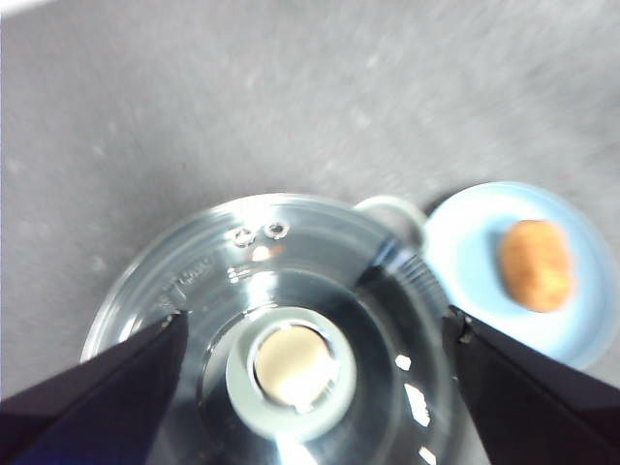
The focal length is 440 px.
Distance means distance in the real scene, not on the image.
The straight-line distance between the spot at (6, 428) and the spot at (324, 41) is 56.7 cm.
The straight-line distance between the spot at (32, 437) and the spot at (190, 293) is 25.6 cm.
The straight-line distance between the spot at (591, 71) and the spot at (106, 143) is 60.9 cm.
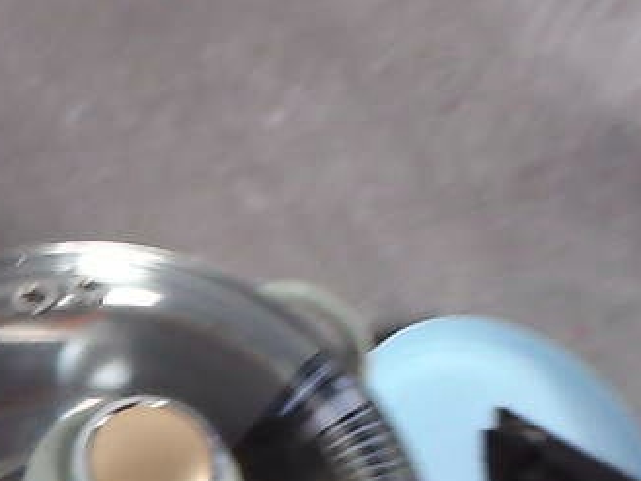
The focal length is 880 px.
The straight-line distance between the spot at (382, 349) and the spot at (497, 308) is 11.4 cm.
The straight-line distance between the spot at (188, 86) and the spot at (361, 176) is 14.6 cm.
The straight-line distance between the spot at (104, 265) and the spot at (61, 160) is 22.8 cm.
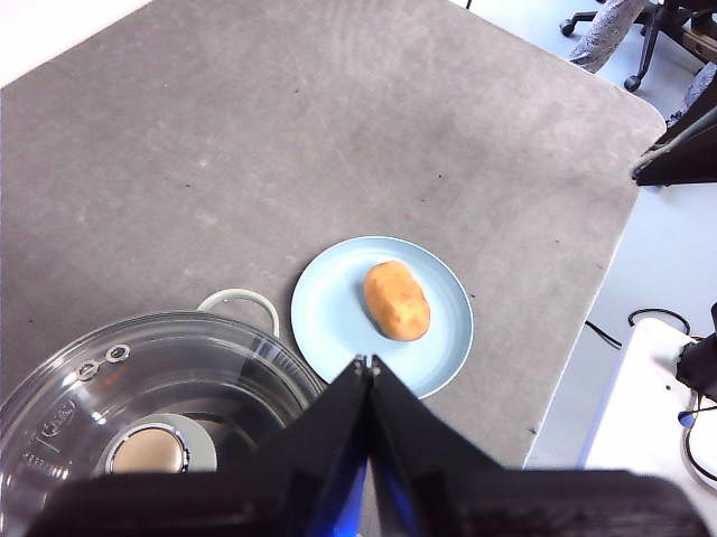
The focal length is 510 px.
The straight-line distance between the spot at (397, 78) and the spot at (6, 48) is 52.3 cm.
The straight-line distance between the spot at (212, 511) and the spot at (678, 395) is 72.3 cm.
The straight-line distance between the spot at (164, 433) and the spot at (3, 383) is 28.0 cm.
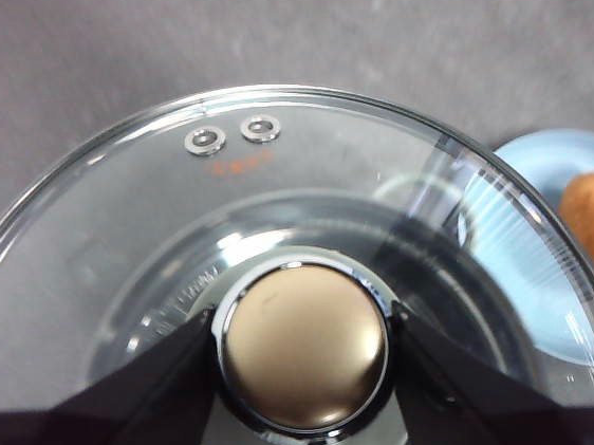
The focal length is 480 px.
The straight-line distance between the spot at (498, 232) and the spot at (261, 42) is 37.4 cm.
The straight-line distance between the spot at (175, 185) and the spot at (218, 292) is 6.5 cm.
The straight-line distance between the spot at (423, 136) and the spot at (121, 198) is 11.3 cm.
